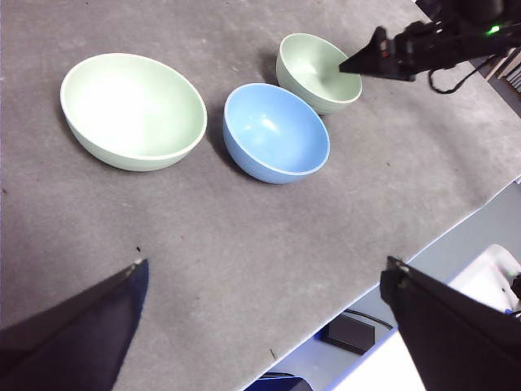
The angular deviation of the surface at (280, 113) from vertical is 31 deg.
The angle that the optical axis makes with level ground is 50 deg.
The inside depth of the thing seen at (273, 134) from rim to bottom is 2.1 in.
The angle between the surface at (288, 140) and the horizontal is 40 deg.
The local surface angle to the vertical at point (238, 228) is 90 deg.
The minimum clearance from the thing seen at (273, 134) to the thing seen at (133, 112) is 0.8 in.
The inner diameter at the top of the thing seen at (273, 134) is 5.1 in.
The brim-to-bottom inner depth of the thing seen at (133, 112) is 2.1 in.
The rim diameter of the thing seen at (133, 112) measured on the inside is 5.1 in.
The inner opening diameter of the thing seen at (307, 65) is 4.9 in.
